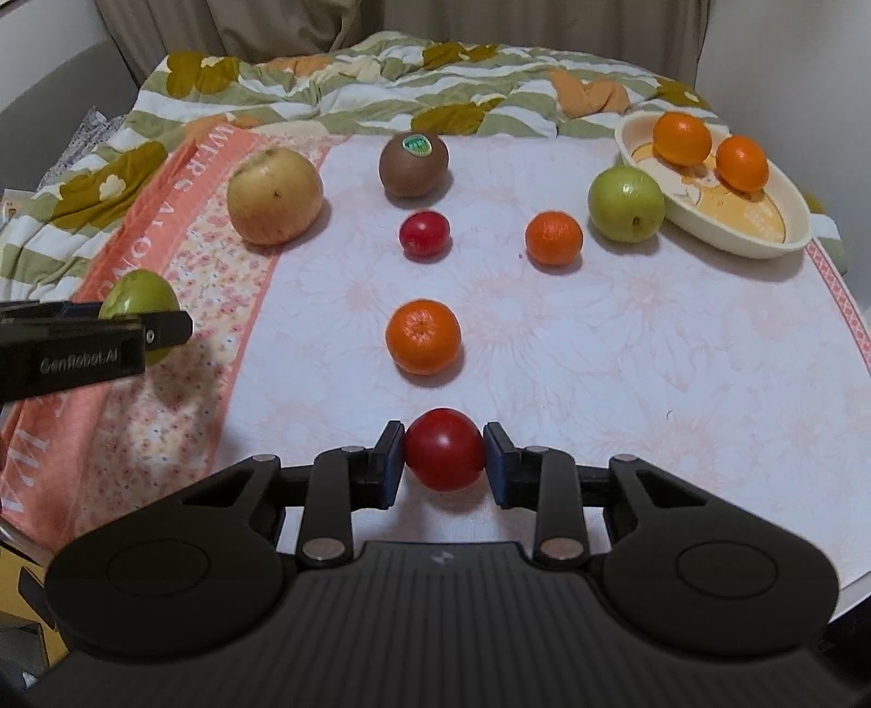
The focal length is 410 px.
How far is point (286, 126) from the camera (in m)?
0.69
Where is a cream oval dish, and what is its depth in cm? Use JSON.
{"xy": [762, 229], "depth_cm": 26.2}
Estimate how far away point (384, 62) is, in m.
0.91
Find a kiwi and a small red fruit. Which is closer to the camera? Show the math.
Kiwi: pixel (414, 162), depth ≈ 26.9 cm
Small red fruit: pixel (444, 450), depth ≈ 12.8 cm
Depths: 12.8 < 26.9
Closer: small red fruit
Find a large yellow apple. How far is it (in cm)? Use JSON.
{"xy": [275, 196], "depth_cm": 24.1}
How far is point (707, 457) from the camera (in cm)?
17.2
